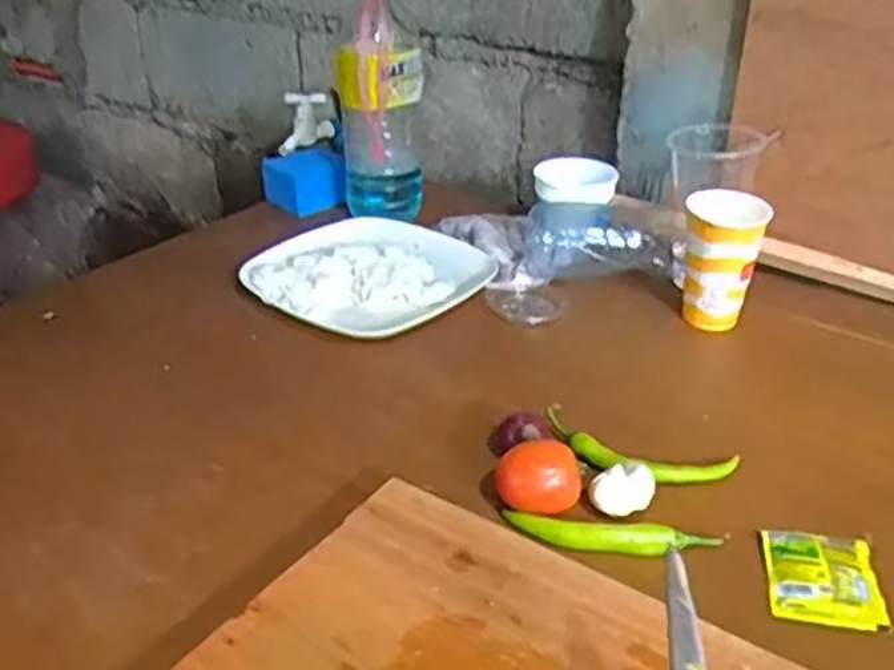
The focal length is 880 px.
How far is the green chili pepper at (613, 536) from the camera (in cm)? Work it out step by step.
Edge pixels: (505, 521), (723, 542)
Real size ≈ 14.4 cm
Apparent size = √((723 − 505)² + (542 − 521)²) = 219 px
Depth = focal length × real size / apparent size = 880 × 14.4 / 219 = 57.9 cm
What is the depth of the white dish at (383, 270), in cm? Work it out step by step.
Edge pixels: (237, 277), (493, 277)
Real size ≈ 26.7 cm
Apparent size = 493 − 237 = 256 px
Depth = focal length × real size / apparent size = 880 × 26.7 / 256 = 91.8 cm
